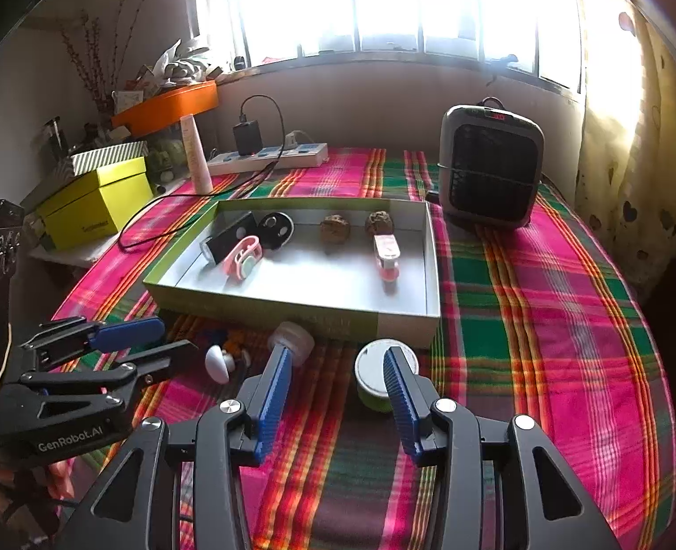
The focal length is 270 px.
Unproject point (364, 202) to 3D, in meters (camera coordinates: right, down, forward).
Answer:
(0.026, -0.073, 0.267)

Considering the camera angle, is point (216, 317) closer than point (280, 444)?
No

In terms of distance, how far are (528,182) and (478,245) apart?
0.092 meters

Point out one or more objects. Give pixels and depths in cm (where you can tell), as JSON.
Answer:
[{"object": "orange bin", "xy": [169, 105], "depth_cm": 41.2}, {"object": "yellow box", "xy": [98, 200]}, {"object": "pale pink jar", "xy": [293, 338], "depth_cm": 16.2}, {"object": "shallow white tray", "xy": [430, 276]}, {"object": "white lid", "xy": [372, 373], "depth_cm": 13.4}, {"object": "grey heater", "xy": [490, 165], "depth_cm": 23.2}]

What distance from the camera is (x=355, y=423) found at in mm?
142

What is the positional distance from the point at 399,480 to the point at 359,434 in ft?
0.120

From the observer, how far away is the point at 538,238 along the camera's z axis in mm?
263

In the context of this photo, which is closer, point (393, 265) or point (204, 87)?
point (393, 265)

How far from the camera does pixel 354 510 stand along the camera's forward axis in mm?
102

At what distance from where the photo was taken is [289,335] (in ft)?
0.533

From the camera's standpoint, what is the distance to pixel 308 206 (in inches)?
11.12

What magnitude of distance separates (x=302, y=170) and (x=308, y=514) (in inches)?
17.86

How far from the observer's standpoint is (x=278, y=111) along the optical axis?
566mm

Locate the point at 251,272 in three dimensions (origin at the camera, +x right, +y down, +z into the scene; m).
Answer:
(-0.081, -0.003, 0.247)

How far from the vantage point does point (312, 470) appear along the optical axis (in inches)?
4.77

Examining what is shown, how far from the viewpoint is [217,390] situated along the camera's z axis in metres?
0.161

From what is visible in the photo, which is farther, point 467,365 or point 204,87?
point 204,87

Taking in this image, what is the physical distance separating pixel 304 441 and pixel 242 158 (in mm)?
495
